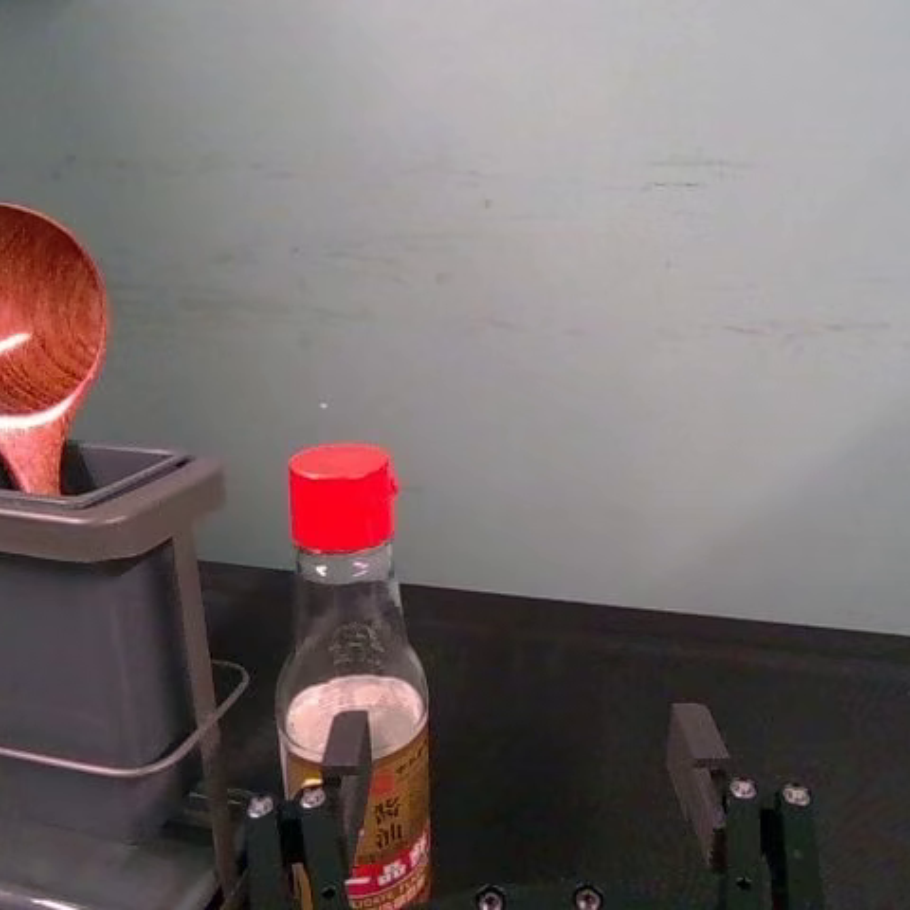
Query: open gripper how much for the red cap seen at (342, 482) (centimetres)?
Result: 2.8 cm
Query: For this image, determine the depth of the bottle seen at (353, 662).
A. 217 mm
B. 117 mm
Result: A
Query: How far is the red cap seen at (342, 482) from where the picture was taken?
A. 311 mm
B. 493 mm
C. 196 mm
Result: C
